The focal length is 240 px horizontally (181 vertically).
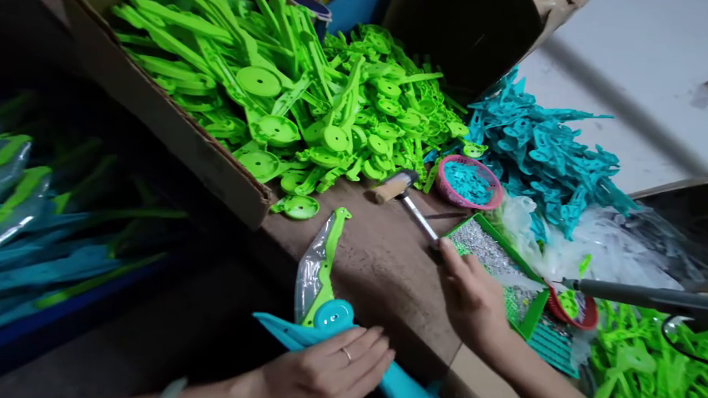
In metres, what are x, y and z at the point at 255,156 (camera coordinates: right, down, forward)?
(-0.119, -0.073, 0.344)

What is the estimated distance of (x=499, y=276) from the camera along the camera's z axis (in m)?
0.423

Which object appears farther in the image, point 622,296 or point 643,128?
point 643,128

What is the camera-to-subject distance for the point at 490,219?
18.76 inches

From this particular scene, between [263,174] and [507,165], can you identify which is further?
[507,165]

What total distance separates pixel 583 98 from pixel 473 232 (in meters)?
1.687

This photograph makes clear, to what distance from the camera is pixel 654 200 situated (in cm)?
56.2

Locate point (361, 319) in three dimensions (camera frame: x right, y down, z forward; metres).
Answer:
(0.014, 0.201, 0.332)

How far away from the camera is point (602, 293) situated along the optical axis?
310 millimetres

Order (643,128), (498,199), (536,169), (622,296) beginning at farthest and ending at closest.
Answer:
(643,128)
(536,169)
(498,199)
(622,296)

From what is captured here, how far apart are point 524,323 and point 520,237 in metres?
0.194

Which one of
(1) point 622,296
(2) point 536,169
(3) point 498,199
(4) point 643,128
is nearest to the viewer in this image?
(1) point 622,296

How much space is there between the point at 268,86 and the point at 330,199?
0.211m

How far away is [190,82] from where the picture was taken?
0.300 metres

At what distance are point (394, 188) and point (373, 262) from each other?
206 millimetres

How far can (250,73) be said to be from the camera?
0.310m

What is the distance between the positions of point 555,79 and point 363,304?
200.3cm

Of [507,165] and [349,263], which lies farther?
[507,165]

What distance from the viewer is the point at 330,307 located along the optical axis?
0.308m

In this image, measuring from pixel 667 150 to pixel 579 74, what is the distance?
963mm

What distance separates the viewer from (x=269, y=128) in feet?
1.047

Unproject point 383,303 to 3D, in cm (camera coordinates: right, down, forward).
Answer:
(4.4, 18.7, 34.8)

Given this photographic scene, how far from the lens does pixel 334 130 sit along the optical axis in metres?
0.337
